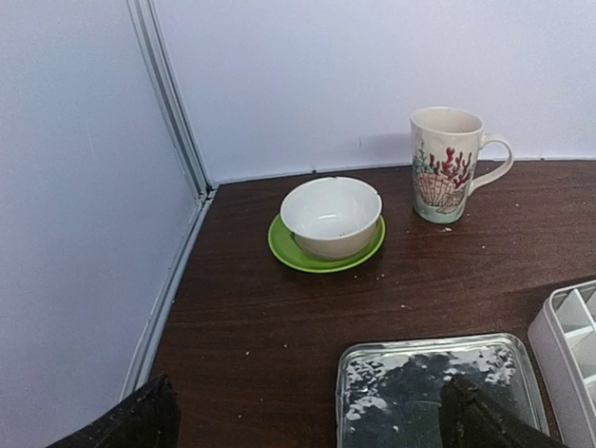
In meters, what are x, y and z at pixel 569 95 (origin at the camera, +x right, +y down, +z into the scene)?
(0.531, -0.257, 0.435)

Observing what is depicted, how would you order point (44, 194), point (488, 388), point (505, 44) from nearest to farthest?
point (488, 388), point (44, 194), point (505, 44)

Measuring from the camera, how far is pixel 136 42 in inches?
16.34

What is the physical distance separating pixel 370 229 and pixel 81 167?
33.7 cm

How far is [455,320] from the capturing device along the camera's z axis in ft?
0.968

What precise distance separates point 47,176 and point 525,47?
71.9 centimetres

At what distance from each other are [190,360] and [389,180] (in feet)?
1.319

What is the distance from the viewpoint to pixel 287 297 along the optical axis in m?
0.360

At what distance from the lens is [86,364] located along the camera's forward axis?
0.268 metres

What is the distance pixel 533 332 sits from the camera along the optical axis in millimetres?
247

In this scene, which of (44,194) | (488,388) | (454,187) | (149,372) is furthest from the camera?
(454,187)

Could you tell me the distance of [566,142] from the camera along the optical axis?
49.7 centimetres

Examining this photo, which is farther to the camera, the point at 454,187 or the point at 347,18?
the point at 347,18

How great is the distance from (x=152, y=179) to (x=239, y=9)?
304mm

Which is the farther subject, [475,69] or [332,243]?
[475,69]

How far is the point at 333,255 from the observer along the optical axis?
34.9cm

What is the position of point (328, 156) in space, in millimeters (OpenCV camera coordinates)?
(56, -124, 579)

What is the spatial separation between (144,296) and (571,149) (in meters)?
0.855

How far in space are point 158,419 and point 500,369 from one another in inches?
11.62

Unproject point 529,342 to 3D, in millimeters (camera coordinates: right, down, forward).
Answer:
(237, 120, 252)

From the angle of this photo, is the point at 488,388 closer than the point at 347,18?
Yes

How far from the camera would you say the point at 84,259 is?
303mm

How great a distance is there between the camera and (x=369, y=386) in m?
0.258
